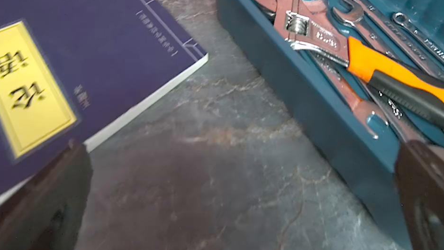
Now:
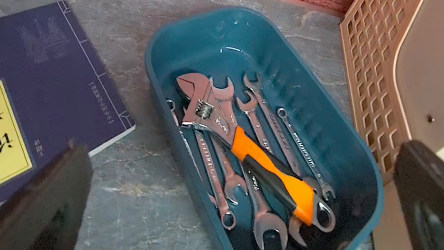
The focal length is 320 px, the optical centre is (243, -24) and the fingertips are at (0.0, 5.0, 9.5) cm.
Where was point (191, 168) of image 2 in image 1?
[309, 95]
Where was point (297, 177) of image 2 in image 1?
out of view
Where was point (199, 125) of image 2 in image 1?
[295, 42]
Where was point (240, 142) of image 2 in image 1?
[360, 56]
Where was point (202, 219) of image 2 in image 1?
[332, 165]
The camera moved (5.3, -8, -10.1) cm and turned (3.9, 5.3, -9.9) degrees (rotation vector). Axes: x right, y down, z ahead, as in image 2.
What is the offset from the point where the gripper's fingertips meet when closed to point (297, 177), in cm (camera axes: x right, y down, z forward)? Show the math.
Same point in image 1: out of view, so can't triangulate
Depth ≈ 31.7 cm
Right of the camera ≈ 5.3 cm
Down from the camera ≈ 18.7 cm
From the fingertips = (right, down, depth) − fingertips = (5.3, 18.7, 31.7) − (0.0, 5.0, 9.5) = (5.3, 13.7, 22.2) cm
Between the fingers? no
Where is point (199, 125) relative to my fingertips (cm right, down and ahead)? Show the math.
Same point in image 1: (295, 42)
Lens distortion: small, but non-square pixels can throw off triangulation
Depth ≈ 33.3 cm
Right of the camera ≈ -4.6 cm
Down from the camera ≈ 14.5 cm
From the fingertips = (right, down, depth) − fingertips = (-4.6, 14.5, 33.3) − (0.0, 5.0, 9.5) = (-4.6, 9.5, 23.8) cm
Between the fingers? no
